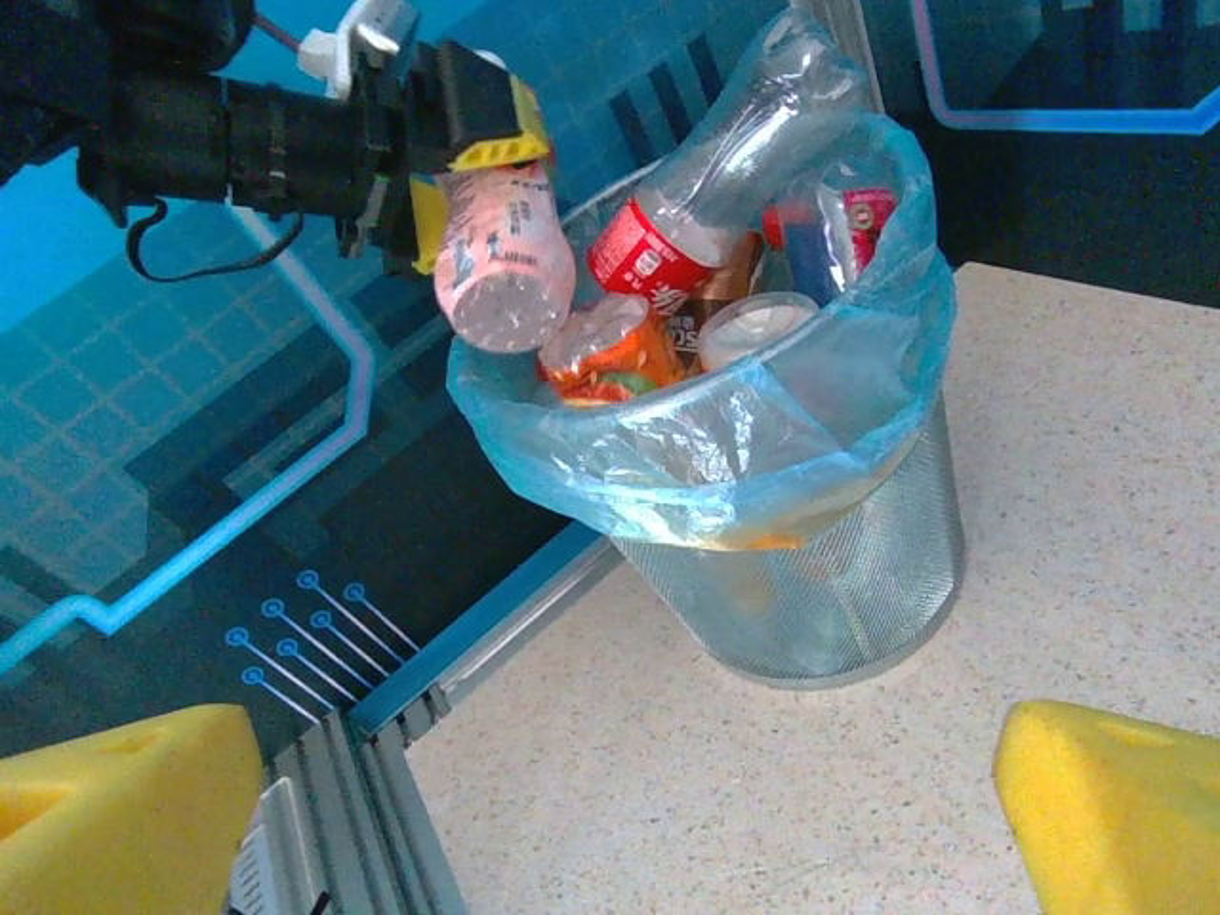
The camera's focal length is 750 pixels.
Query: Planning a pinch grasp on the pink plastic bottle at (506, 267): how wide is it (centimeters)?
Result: ~6.8 centimeters.
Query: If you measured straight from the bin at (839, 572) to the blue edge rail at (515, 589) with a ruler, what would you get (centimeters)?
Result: ~38.8 centimeters.
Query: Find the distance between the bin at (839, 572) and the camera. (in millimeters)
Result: ~410 millimeters.
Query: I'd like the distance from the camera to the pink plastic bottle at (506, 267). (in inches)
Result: ~13.6 inches.
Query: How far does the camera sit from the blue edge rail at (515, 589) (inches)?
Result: ~28.5 inches.
